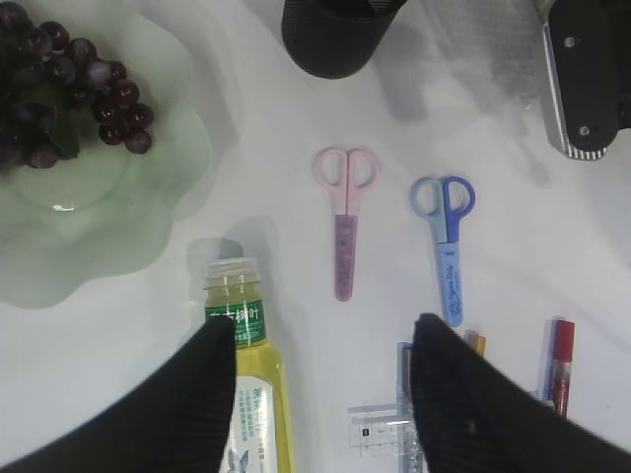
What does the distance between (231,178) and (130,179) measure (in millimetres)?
74

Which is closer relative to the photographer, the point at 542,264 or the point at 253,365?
the point at 253,365

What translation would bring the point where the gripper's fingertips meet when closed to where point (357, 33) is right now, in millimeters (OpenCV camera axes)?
(25, -155, 200)

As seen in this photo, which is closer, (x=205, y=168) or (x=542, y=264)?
(x=205, y=168)

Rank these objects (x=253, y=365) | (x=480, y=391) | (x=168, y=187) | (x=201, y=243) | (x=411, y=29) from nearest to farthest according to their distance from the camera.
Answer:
(x=480, y=391) → (x=253, y=365) → (x=168, y=187) → (x=201, y=243) → (x=411, y=29)

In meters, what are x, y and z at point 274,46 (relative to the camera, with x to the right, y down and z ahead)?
(-0.034, -0.141, 0.394)

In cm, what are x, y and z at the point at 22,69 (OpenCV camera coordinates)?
(-18.5, -9.5, 30.8)

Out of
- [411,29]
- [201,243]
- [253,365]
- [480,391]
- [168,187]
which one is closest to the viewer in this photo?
[480,391]

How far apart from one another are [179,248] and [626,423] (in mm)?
399

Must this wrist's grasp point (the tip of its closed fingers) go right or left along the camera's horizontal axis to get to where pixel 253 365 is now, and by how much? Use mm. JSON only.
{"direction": "left", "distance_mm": 43}

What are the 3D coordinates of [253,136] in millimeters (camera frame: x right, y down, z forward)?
(-50, -67, 386)

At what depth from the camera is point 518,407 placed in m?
0.079

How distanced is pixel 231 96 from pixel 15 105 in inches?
5.79

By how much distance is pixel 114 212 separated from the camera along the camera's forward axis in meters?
0.364

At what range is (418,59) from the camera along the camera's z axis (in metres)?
0.411

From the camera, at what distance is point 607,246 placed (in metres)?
0.423

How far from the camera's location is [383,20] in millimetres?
312

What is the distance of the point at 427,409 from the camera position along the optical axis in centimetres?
10.6

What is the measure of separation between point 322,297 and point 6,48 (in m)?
0.273

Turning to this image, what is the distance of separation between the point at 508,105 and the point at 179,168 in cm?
27.9

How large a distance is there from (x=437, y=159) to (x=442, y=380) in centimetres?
33.1

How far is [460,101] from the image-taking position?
1.358ft

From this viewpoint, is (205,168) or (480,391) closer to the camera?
(480,391)

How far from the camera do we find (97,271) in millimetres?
312

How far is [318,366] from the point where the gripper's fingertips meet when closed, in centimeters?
27.2

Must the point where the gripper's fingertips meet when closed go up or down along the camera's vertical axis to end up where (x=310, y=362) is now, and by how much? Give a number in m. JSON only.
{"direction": "down", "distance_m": 0.079}

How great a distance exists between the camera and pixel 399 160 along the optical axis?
40.2cm
